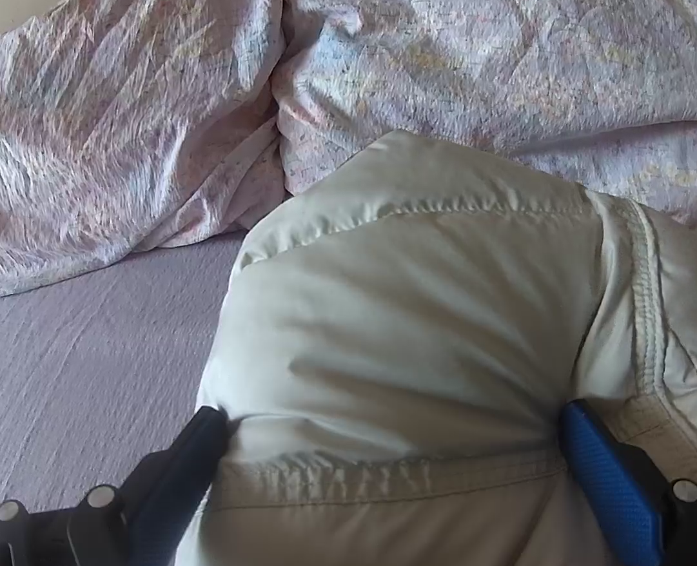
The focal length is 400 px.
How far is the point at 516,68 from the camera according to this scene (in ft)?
0.756

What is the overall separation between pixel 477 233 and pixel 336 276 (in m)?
0.041

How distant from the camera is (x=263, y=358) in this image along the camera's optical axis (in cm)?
10.1

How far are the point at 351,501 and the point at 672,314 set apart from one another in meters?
0.110

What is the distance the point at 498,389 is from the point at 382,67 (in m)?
0.234

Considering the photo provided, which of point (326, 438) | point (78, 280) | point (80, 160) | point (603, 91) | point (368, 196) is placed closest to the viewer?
point (326, 438)

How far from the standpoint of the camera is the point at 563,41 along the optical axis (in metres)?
0.212

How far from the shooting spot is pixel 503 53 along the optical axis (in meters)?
0.229

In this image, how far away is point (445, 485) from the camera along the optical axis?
8.4 cm

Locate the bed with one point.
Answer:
(43, 373)

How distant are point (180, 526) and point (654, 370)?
0.139m

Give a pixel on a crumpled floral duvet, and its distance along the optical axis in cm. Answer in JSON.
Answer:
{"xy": [462, 44], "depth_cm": 23.7}

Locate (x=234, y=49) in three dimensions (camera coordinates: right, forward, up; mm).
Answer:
(-94, 263, 182)

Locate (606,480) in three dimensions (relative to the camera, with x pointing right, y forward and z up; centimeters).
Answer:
(6.0, 7.1, -4.7)

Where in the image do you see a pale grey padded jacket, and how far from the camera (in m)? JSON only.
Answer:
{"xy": [398, 334], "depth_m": 0.093}

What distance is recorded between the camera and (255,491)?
3.34 inches

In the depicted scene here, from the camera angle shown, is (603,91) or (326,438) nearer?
(326,438)

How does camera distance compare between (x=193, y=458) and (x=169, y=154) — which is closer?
(x=193, y=458)

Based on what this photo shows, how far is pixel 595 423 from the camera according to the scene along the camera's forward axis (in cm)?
8.5

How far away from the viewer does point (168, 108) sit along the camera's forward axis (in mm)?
257
